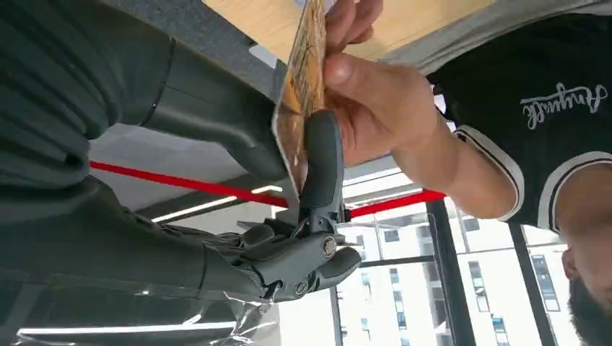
(1) Tell me the distance between the camera and point [379, 36]. Measure in meters.
Solution: 0.53m
(2) camera to point [359, 200] distance pls
Measure in meters.
Solution: 4.51m
(3) Next, the distance between point [359, 200] and point [379, 36]. Measure in meters.
Solution: 4.08m
(4) How far does point [187, 36] lie from the point of view of this shot in meters?
Solution: 1.50m
